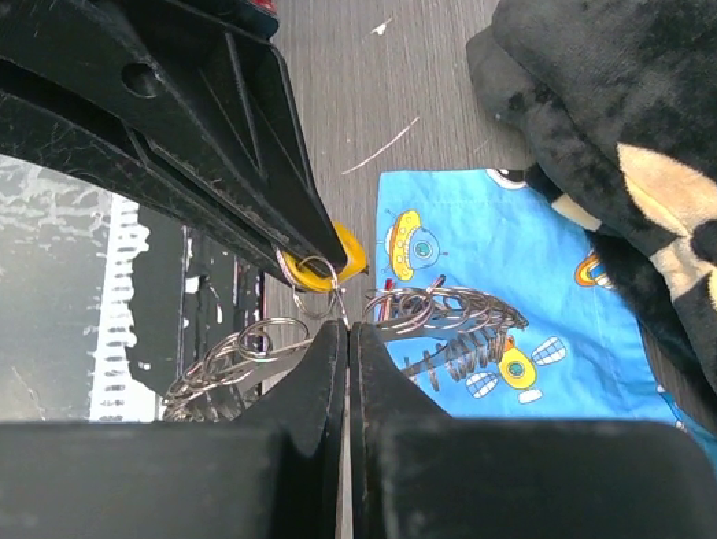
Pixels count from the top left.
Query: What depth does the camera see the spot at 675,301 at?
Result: 307 mm.
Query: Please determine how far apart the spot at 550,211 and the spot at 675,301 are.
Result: 126 mm.
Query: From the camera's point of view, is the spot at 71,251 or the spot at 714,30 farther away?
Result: The spot at 71,251.
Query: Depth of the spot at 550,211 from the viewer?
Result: 411 mm.
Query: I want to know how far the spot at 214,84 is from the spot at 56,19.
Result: 56 mm.
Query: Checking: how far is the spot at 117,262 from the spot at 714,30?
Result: 421 mm.
